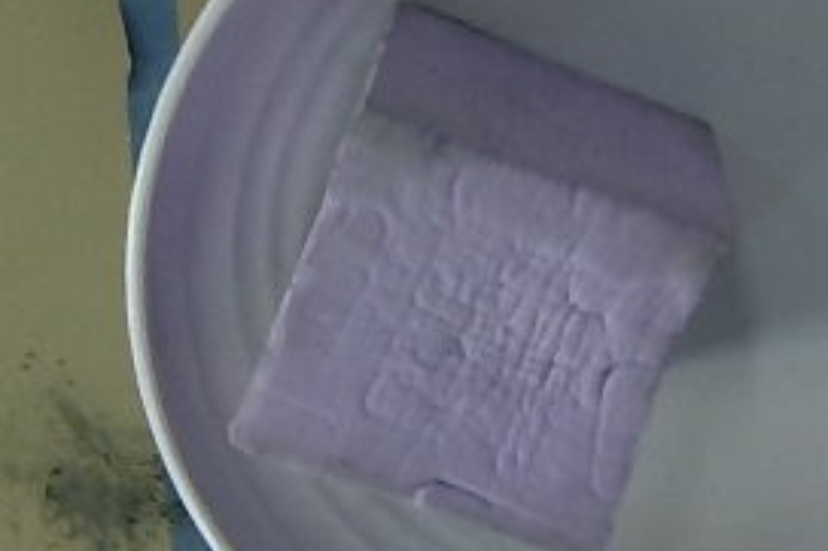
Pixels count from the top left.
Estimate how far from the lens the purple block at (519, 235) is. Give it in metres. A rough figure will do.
~0.20 m
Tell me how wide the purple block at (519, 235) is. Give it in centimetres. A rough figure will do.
~5 cm
